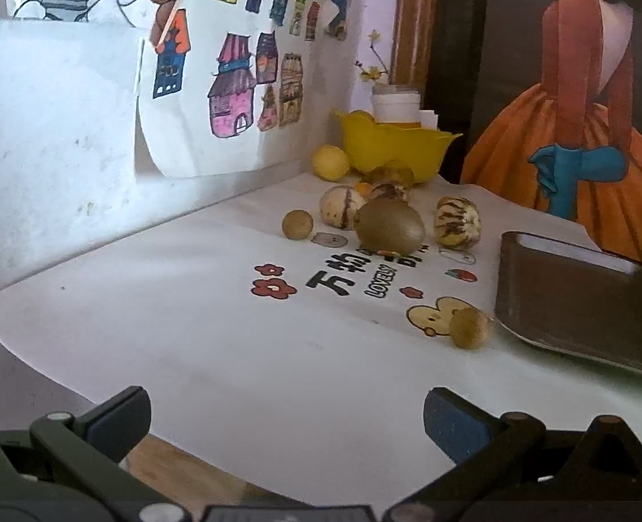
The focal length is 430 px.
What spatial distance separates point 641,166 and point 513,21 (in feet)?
1.525

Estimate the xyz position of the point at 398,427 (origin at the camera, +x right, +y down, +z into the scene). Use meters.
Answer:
(0.037, 0.076, 0.185)

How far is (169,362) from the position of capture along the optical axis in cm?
20.1

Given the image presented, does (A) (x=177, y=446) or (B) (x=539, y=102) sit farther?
(B) (x=539, y=102)

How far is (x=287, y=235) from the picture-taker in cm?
38.8

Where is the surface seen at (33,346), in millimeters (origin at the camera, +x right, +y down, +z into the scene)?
(-149, 43, 183)

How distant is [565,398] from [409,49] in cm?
72.2

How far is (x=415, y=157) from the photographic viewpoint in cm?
65.8

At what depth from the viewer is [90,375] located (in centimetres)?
17.9

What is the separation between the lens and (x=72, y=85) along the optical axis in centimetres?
24.0

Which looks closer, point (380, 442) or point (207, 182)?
point (380, 442)

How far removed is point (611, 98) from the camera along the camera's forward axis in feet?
2.626

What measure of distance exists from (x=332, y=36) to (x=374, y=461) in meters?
0.658

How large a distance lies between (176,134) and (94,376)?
0.795 ft

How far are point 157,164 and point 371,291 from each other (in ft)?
0.644

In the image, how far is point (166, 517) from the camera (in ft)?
0.175

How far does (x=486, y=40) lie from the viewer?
0.870 metres

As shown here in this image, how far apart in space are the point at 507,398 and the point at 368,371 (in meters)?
0.082

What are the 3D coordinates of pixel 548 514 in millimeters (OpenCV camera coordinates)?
(37, 39, 52)

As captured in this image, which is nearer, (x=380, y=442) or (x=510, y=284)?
(x=380, y=442)

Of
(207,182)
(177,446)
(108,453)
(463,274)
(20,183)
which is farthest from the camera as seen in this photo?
(207,182)

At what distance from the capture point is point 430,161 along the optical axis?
2.220 ft

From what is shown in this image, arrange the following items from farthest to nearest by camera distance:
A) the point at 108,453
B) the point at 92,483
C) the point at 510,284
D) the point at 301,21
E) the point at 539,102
the point at 539,102
the point at 301,21
the point at 510,284
the point at 108,453
the point at 92,483
